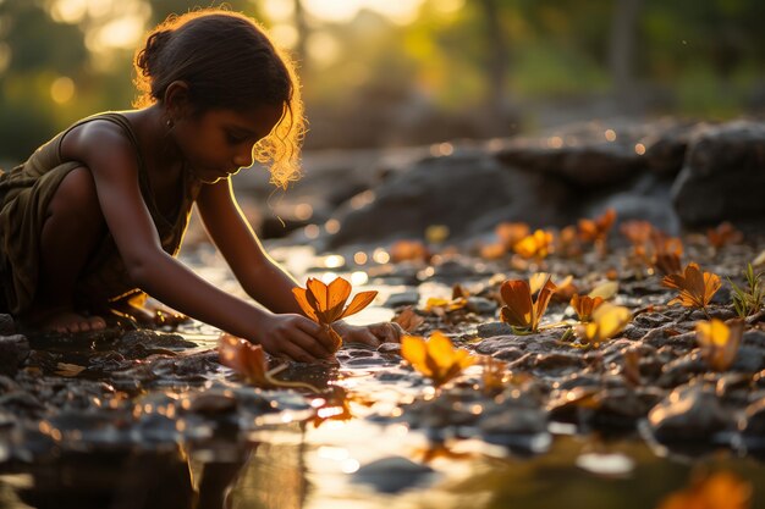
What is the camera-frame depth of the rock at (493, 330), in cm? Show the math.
Opposite edges: (477, 333), (512, 328)
Real size across the view ~ 10.4 cm
Apparent size = sqrt((512 - 477)**2 + (333 - 328)**2) = 35 px
Focal length ~ 920 px
Distance = focal length * real size / apparent size = 920 * 10.4 / 35 = 273.4 cm
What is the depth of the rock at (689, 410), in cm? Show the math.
Opposite edges: (647, 416), (730, 416)
Real size across the view ~ 14.2 cm
Apparent size = 730 - 647 = 83 px
Distance = focal length * real size / apparent size = 920 * 14.2 / 83 = 157.4 cm
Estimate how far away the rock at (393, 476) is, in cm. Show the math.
Opposite edges: (352, 474), (432, 474)
Real size across the view ~ 12.2 cm
Apparent size = 432 - 352 = 80 px
Distance = focal length * real size / apparent size = 920 * 12.2 / 80 = 140.3 cm
